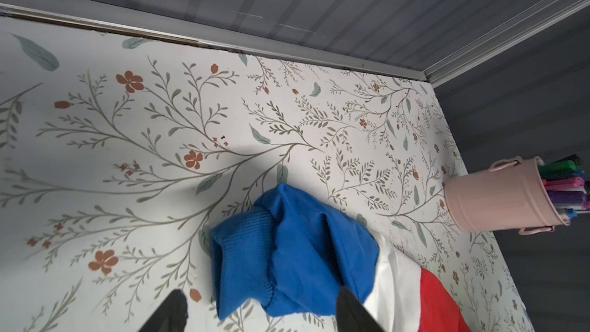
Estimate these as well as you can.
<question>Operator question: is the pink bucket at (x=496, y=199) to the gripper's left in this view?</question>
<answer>No</answer>
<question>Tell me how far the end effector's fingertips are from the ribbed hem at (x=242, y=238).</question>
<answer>About 7.4 centimetres</answer>
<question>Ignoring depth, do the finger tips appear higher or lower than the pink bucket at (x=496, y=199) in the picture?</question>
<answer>Lower</answer>
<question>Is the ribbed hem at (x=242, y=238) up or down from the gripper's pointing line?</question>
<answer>Down</answer>
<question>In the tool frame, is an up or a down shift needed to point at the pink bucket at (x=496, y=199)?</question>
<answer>Down</answer>
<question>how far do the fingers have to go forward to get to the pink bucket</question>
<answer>About 23.8 centimetres</answer>
